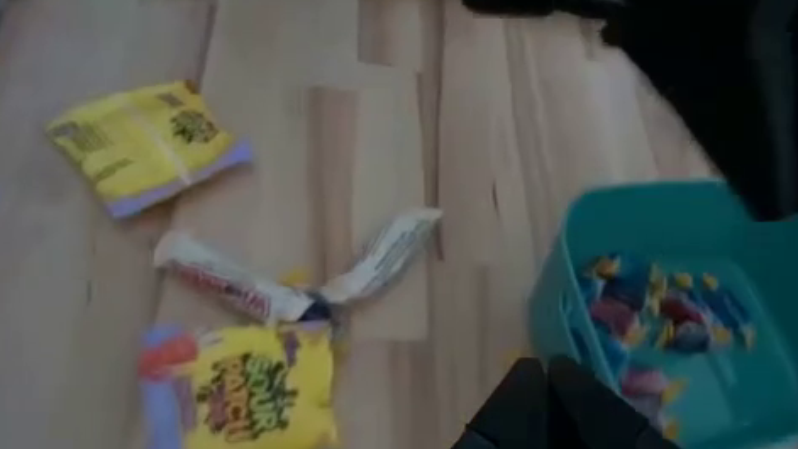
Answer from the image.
Which way should the large yellow packet near column 143, row 139 slide to reach the nearer side edge of the photo, right or left?
Answer: Left
Which half of the picture (right or left) would you mask so that the large yellow packet near column 143, row 139 stays visible?
Answer: Right
